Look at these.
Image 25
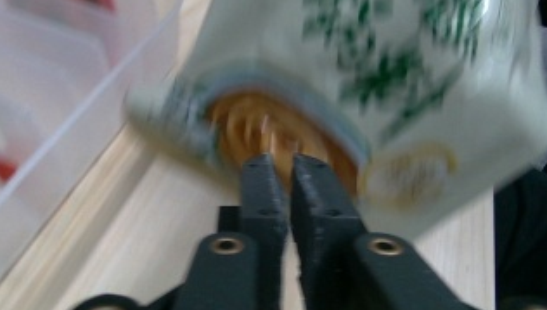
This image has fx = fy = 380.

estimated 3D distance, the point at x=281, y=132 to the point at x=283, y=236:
4.5 cm
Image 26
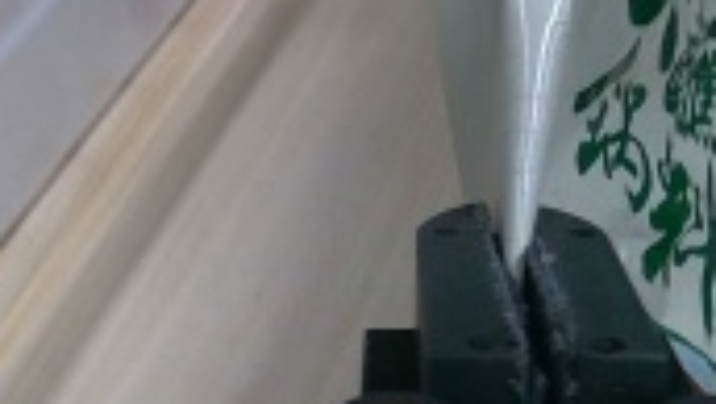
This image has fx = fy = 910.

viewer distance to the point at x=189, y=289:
20.4 cm
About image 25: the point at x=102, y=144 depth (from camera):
21.3 cm
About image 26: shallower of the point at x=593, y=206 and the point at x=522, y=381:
the point at x=522, y=381
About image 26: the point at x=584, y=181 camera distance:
11.1 cm
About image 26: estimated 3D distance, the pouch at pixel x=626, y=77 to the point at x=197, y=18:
16.3 cm
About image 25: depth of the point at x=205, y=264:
6.2 cm
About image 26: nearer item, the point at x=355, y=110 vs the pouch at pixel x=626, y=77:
the pouch at pixel x=626, y=77
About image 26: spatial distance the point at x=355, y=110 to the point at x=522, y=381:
16.5 cm
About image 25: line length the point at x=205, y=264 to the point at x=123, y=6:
20.1 cm
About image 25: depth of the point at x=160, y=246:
19.0 cm
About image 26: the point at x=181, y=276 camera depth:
20.6 cm
